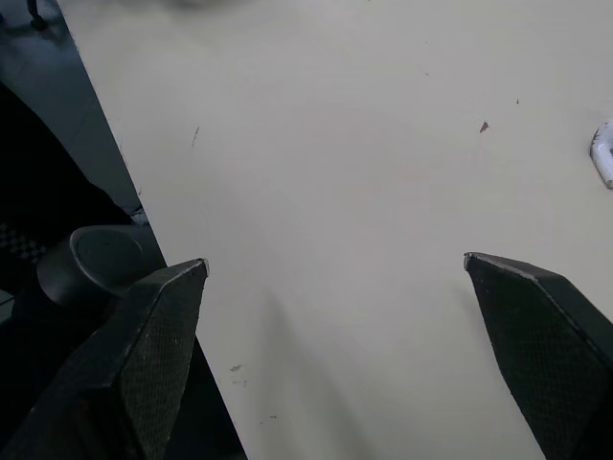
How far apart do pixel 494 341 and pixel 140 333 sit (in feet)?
0.257

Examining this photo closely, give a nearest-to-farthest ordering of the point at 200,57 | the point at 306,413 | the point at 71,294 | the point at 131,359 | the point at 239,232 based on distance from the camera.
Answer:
the point at 131,359, the point at 306,413, the point at 239,232, the point at 200,57, the point at 71,294

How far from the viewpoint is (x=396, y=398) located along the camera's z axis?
0.422 feet

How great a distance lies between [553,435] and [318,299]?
0.095m

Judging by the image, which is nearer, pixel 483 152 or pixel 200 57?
pixel 483 152

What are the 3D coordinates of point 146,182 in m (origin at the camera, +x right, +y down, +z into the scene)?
(-0.086, -0.026, 0.198)

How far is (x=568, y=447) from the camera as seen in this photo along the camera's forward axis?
0.211 ft

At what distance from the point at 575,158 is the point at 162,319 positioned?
178 mm

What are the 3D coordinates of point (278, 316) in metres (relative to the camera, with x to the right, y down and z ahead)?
(-0.012, 0.034, 0.153)

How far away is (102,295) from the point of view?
32.6 cm

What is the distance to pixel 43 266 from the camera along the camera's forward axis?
33.0cm

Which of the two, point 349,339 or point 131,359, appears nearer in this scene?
point 131,359

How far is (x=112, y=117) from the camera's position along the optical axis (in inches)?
8.88

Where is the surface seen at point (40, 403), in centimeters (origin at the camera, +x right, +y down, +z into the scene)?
(-3.9, 2.5, 5.4)

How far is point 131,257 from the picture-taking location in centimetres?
36.2

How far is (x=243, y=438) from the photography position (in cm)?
13.5

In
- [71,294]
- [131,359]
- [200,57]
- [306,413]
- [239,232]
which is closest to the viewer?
[131,359]

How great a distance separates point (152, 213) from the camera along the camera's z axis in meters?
0.188

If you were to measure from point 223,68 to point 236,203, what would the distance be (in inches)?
3.93

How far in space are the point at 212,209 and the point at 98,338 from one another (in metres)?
0.125

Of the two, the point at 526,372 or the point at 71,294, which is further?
the point at 71,294

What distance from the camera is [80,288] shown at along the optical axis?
32.2 centimetres
